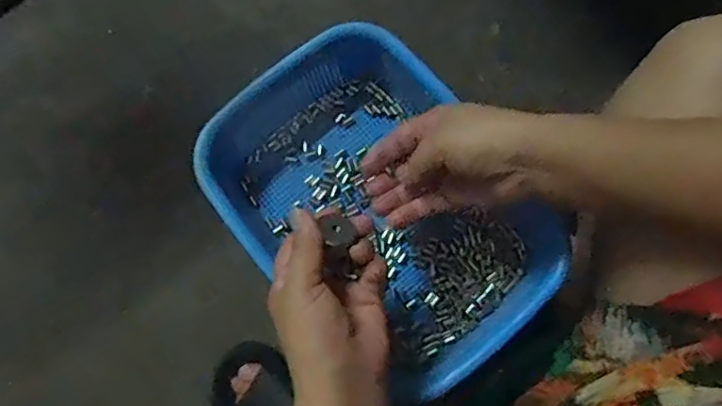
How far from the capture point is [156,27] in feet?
3.031

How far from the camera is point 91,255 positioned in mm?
894

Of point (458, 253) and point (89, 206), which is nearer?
point (458, 253)

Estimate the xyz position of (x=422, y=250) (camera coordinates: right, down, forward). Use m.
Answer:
(0.055, 0.042, 0.528)

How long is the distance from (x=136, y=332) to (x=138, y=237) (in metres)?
0.142

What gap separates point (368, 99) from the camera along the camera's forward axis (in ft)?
1.831

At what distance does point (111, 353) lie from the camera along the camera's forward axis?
87.7 centimetres

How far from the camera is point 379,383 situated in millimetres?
374

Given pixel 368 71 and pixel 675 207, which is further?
pixel 368 71

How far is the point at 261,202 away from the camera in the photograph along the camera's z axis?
536 mm

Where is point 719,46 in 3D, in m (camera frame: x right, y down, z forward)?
(0.259, -0.113, 0.416)

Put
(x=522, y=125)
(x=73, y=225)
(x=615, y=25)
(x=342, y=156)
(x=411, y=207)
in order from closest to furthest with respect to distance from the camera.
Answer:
(x=522, y=125) < (x=411, y=207) < (x=342, y=156) < (x=615, y=25) < (x=73, y=225)

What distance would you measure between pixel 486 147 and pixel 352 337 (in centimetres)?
15.1

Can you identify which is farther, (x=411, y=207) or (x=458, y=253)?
(x=458, y=253)

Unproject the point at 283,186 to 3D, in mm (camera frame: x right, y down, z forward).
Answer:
(-70, -15, 542)

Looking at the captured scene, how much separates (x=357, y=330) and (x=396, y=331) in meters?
0.132

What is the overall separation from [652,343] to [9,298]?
0.813 meters

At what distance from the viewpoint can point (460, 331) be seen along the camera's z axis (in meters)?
0.511

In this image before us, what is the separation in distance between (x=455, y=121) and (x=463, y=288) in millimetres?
177

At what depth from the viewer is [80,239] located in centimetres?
89.3

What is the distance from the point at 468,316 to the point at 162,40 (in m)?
0.676

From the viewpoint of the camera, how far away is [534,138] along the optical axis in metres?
0.379

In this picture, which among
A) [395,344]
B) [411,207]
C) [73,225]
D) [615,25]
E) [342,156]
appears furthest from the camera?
[73,225]
